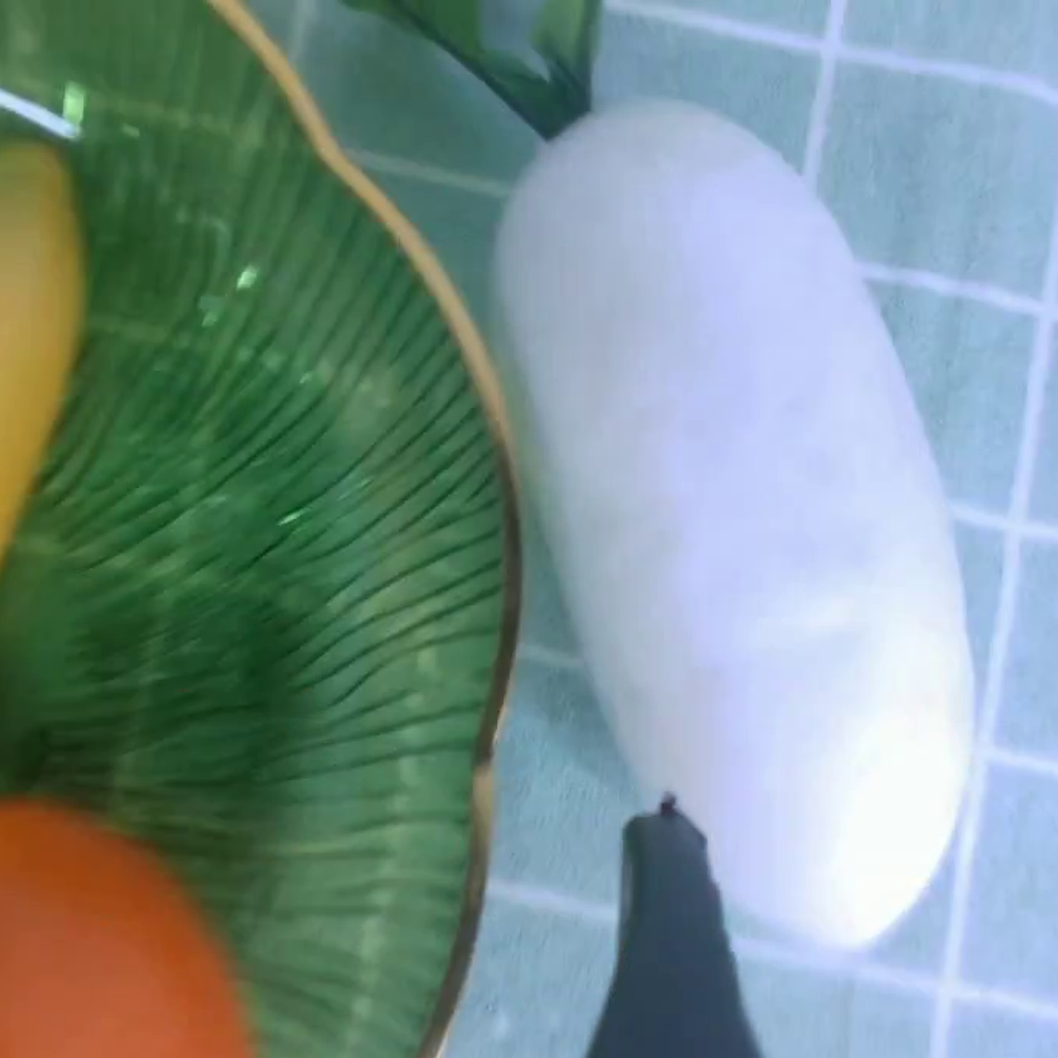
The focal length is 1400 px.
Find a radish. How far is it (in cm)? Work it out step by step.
Location: (726, 508)
Edges: (533, 500), (903, 374)
Size in pixels = sqrt((903 - 533)**2 + (500 - 374)**2) = 391 px
Real size ~ 6.0 cm
Depth = focal length * real size / size in pixels = 1400 * 6.0 / 391 = 21.5 cm
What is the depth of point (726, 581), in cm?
20.5
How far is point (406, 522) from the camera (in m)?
0.23
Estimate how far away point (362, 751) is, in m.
0.24
